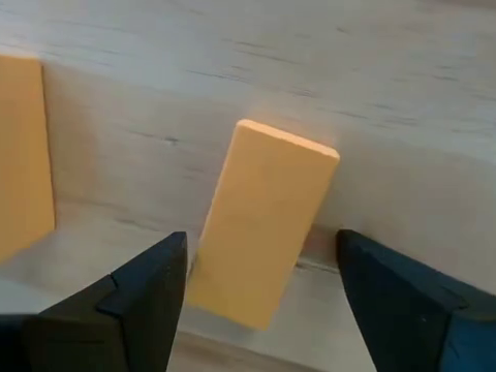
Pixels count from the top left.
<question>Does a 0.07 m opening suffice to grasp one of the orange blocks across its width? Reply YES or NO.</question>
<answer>YES</answer>
